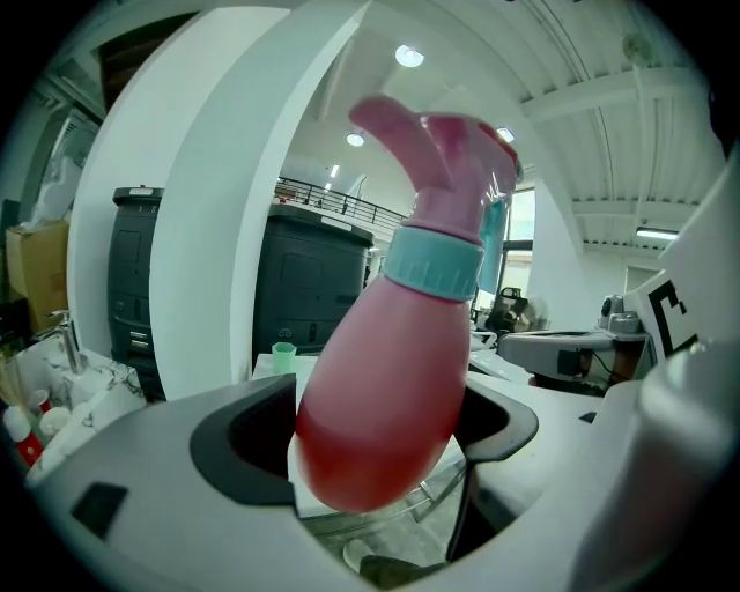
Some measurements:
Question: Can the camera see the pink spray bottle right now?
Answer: Yes

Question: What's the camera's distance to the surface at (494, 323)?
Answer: 220.2 centimeters

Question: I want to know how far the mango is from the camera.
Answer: Mango not found

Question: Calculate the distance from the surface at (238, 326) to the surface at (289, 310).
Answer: 27.3 centimeters

